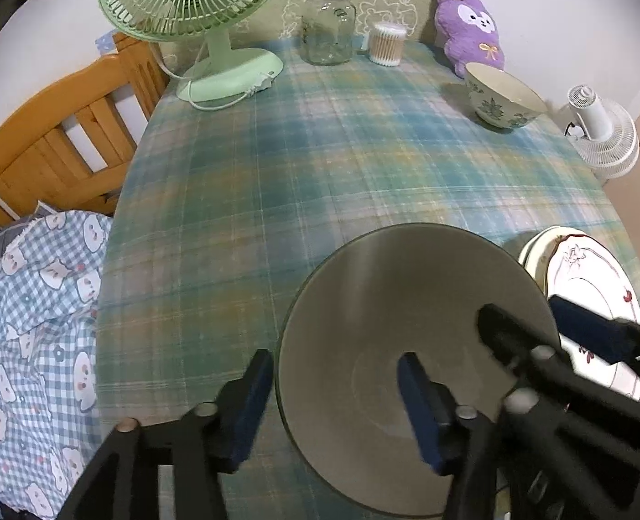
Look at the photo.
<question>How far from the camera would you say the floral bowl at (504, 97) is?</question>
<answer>About 9.3 inches</answer>
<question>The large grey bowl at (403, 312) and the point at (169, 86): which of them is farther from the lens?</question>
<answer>The point at (169, 86)</answer>
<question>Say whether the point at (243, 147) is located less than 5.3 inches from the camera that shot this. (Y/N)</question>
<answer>N</answer>
